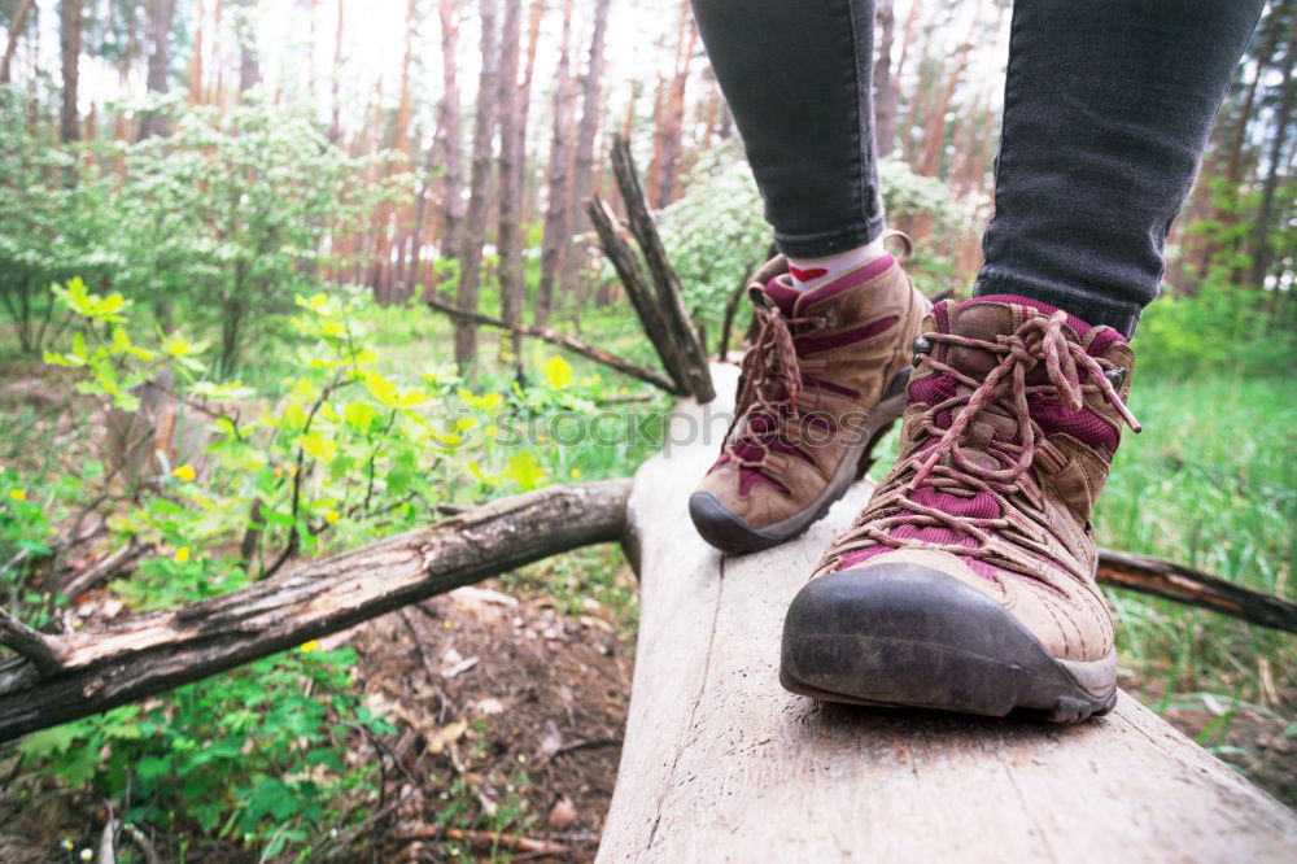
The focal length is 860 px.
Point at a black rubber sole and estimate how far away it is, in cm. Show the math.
Location: (930, 650)
Endpoints: (785, 619), (1114, 689)
Apparent size = √((1114 - 785)² + (689 - 619)²) = 336 px
Actual size ≈ 11.0 cm
Distance = focal length · actual size / apparent size = 860 · 11.0 / 336 = 28.2 cm
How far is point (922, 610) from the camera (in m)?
0.282
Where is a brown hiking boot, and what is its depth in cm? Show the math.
Location: (978, 529)
Endpoints: (912, 705), (1060, 312)
Apparent size = √((1060 - 912)² + (705 - 312)²) = 420 px
Actual size ≈ 16.2 cm
Distance = focal length · actual size / apparent size = 860 · 16.2 / 420 = 33.2 cm
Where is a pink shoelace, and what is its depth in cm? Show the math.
Location: (1005, 454)
Endpoints: (819, 574), (1073, 343)
Apparent size = √((1073 - 819)² + (574 - 343)²) = 343 px
Actual size ≈ 14.1 cm
Distance = focal length · actual size / apparent size = 860 · 14.1 / 343 = 35.4 cm
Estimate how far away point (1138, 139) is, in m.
0.351
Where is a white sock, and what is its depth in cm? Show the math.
Location: (832, 265)
Endpoints: (793, 278), (883, 248)
Apparent size = √((883 - 793)² + (278 - 248)²) = 95 px
Actual size ≈ 5.6 cm
Distance = focal length · actual size / apparent size = 860 · 5.6 / 95 = 50.7 cm
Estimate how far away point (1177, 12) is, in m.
0.337
